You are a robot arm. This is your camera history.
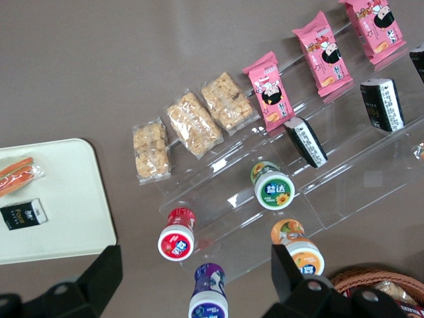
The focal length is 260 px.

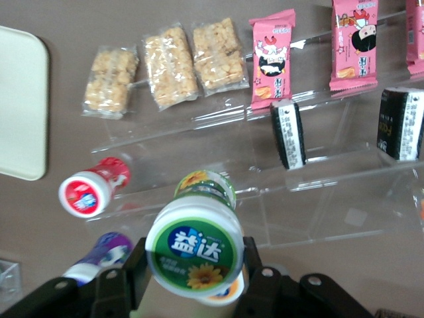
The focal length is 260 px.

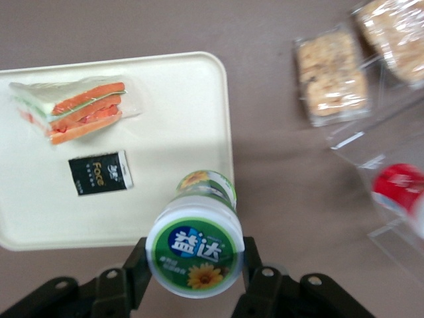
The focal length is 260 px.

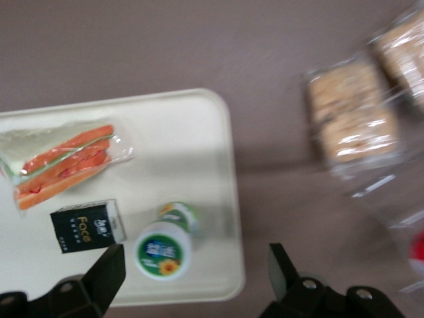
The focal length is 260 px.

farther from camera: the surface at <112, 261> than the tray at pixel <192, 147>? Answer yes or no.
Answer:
no
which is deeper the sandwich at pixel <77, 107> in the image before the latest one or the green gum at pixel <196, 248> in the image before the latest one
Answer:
the sandwich
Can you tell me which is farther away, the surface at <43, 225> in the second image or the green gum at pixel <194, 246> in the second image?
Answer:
the surface at <43, 225> in the second image
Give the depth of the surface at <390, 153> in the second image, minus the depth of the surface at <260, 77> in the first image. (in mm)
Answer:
-137 mm
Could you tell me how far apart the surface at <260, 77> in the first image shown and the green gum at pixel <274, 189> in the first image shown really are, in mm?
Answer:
190 mm
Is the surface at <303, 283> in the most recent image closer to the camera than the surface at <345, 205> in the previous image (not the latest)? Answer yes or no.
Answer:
yes
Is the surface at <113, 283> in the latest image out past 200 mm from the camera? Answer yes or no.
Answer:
no
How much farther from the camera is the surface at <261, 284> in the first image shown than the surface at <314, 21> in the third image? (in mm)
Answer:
281 mm
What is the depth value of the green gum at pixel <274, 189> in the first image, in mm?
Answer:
375 mm
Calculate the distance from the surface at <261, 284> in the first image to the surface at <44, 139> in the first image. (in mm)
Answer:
576 mm
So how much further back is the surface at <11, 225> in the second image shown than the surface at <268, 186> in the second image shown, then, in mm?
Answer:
92 mm
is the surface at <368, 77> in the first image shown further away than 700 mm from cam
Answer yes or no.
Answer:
no
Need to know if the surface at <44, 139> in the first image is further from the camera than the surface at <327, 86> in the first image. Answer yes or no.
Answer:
yes
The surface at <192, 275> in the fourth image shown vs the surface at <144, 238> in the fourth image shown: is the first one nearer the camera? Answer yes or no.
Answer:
no
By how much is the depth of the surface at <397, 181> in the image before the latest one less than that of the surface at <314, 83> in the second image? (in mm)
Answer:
148 mm
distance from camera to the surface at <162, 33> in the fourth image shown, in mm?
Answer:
287 mm
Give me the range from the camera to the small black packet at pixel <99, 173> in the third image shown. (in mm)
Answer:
343 mm
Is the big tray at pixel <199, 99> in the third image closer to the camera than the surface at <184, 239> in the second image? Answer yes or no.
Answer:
no
